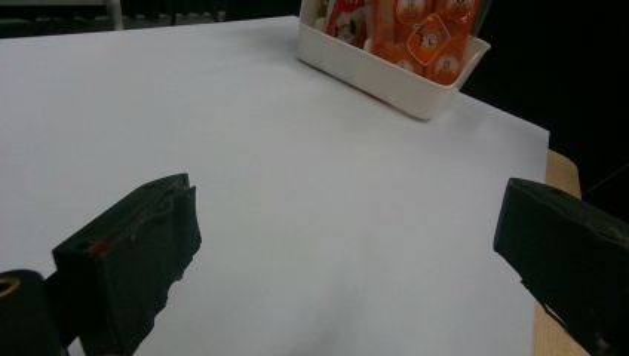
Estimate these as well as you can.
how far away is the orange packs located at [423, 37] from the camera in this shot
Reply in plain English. In camera coordinates, the orange packs located at [423, 37] has a depth of 14.8 inches.
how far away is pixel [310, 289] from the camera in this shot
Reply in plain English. In camera coordinates, pixel [310, 289] has a depth of 7.2 inches.
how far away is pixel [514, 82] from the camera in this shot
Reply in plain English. In camera coordinates, pixel [514, 82] has a depth of 24.6 inches.
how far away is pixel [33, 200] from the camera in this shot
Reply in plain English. In camera coordinates, pixel [33, 200] has a depth of 7.1 inches.
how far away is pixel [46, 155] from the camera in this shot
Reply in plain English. In camera coordinates, pixel [46, 155] has a depth of 8.2 inches.
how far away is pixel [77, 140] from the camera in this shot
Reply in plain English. In camera coordinates, pixel [77, 140] has a depth of 8.9 inches.
